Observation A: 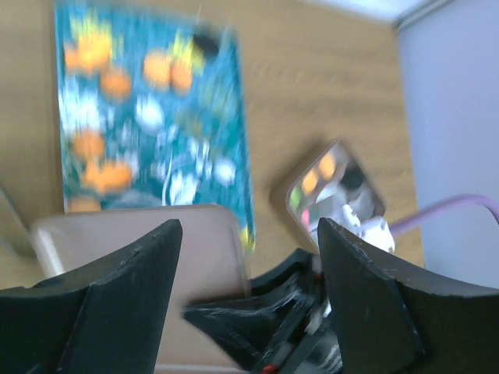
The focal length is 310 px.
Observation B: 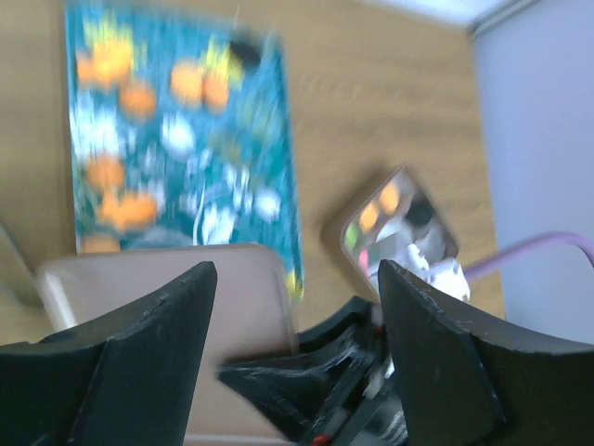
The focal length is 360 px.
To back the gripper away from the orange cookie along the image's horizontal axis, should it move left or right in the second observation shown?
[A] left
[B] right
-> B
